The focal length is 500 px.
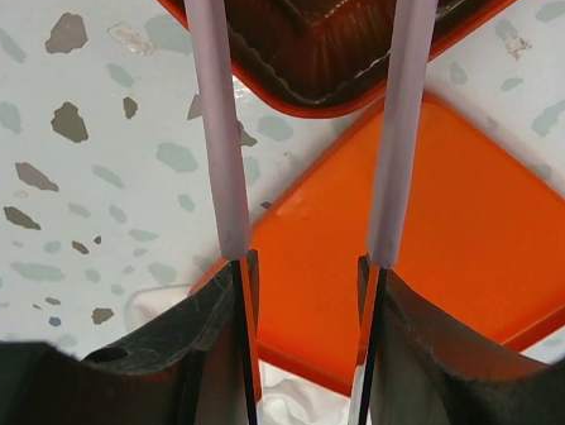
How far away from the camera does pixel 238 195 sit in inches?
3.99

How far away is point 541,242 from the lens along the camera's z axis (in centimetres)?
25.2

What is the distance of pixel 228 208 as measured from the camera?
0.333ft

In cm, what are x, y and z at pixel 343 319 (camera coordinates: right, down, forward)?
(3.7, 6.4, 29.8)

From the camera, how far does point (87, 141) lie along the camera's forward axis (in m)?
0.22

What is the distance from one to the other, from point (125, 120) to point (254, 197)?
0.07 metres

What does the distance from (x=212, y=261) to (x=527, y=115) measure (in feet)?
0.56

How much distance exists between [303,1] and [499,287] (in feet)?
0.64

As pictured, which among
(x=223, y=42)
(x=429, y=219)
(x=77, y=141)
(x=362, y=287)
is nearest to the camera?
(x=223, y=42)

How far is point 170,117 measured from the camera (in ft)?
0.70

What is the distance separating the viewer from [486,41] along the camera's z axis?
185mm

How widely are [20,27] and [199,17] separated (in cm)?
13.3

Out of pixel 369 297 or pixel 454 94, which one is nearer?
pixel 369 297

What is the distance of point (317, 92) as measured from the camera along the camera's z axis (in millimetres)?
147

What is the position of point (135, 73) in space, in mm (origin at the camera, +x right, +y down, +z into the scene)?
(-58, -55, 200)

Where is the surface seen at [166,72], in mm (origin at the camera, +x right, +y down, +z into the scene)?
(-46, -56, 199)

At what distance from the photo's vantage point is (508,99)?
7.91 inches

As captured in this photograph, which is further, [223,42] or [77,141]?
[77,141]

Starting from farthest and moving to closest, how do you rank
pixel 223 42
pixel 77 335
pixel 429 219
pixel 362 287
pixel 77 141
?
1. pixel 77 335
2. pixel 429 219
3. pixel 77 141
4. pixel 362 287
5. pixel 223 42

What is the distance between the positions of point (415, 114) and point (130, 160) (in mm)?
165

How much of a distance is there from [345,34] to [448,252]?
143 mm

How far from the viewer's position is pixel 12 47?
19.5cm

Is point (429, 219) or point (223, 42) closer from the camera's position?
point (223, 42)
